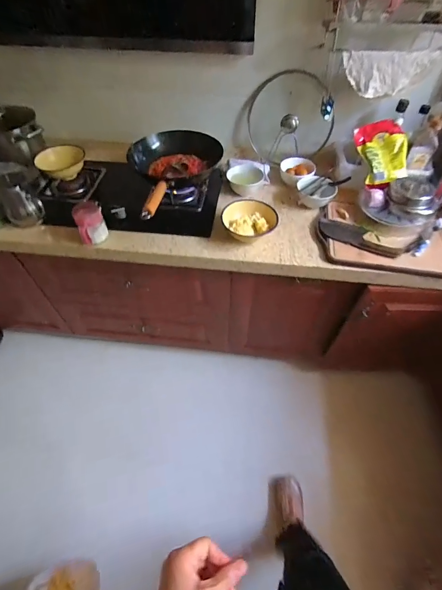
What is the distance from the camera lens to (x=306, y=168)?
107.1cm

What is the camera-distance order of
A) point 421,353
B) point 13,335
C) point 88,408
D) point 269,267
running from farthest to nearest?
point 88,408 > point 13,335 > point 421,353 > point 269,267

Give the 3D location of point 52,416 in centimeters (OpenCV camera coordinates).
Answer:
(-92.1, 66.4, 165.8)

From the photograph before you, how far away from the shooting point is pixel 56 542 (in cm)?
149.8

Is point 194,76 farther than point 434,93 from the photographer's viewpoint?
Yes

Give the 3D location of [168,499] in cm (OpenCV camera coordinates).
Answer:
(-28.0, 108.3, 160.9)

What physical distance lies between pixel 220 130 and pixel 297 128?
12.01 inches

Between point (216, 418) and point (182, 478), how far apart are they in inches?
13.90

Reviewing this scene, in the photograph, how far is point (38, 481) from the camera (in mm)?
1573

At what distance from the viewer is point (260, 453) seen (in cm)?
165.5

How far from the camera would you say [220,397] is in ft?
5.704

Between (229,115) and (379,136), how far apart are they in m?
0.534

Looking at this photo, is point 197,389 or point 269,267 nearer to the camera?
point 269,267

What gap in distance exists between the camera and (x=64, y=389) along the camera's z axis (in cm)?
170.3

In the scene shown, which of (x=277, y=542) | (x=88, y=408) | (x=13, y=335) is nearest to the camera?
(x=277, y=542)

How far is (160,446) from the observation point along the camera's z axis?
5.591 feet

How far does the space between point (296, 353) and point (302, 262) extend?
26.10 inches

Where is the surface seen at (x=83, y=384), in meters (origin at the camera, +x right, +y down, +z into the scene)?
(-0.786, 0.508, 1.735)

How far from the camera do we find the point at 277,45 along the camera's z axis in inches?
36.89

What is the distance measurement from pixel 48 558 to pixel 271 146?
211.4cm

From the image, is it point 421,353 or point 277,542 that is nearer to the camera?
point 277,542

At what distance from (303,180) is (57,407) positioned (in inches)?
66.04

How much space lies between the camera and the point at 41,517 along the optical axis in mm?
1530
